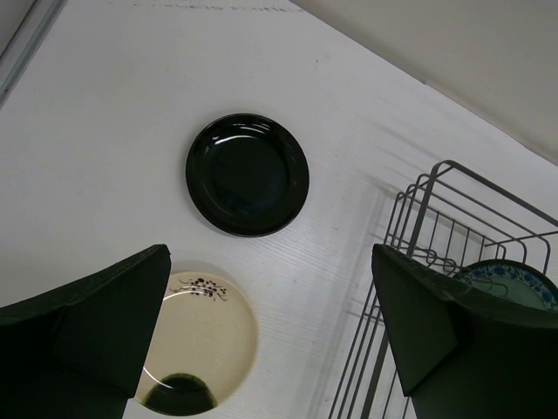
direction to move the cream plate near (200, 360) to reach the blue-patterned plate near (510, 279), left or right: right
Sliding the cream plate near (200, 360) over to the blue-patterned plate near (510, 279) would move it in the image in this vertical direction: up.
